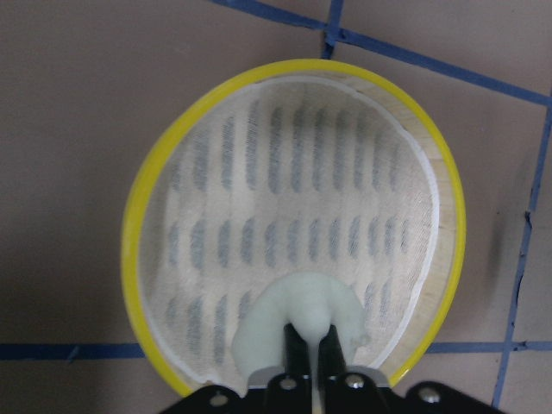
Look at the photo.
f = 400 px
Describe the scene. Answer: A round, yellow-rimmed container with a pale inside marked by rows of grey stripes sits on a brownish surface crossed by blue lines. A dark gripper reaches in from the bottom, at a smooth whitish object.
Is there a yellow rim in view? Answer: Yes, there is.
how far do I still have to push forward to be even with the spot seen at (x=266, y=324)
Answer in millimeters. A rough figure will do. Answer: 20
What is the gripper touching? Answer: It appears to be touching a smooth, pale, rounded object.
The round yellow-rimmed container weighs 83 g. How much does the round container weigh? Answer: The round container weighs 83 g.
